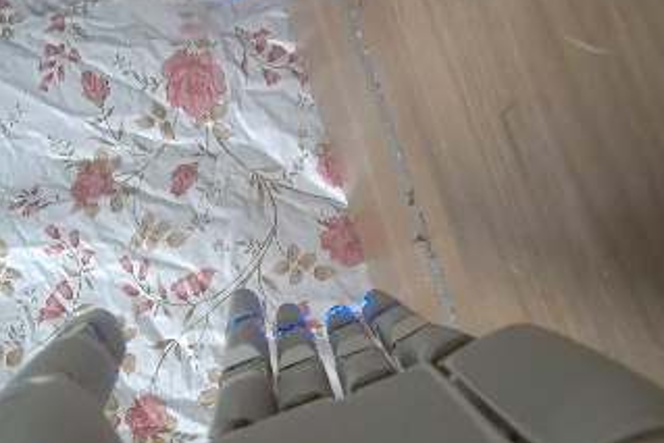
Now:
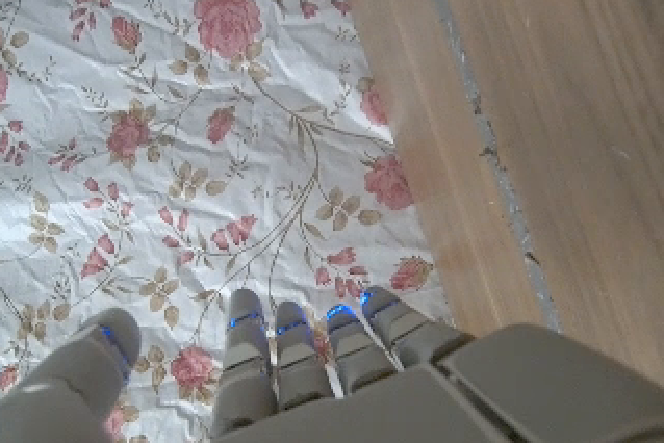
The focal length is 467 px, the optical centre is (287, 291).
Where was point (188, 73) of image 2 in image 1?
[154, 128]
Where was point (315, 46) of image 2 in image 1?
[276, 111]
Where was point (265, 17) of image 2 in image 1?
[230, 81]
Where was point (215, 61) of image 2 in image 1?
[181, 119]
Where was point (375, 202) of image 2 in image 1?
[329, 259]
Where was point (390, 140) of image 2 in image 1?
[344, 201]
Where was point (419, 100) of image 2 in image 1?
[367, 177]
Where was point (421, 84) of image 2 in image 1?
[368, 164]
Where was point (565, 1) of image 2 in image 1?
[469, 141]
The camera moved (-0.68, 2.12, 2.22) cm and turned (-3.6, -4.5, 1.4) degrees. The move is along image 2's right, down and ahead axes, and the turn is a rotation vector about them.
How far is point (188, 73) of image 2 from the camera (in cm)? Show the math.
In image 1: (154, 128)
Lens distortion: small, but non-square pixels can throw off triangulation
Estimated depth ≈ 57.7 cm
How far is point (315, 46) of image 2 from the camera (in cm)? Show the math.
In image 1: (276, 111)
Lens distortion: small, but non-square pixels can throw off triangulation
Estimated depth ≈ 54.8 cm
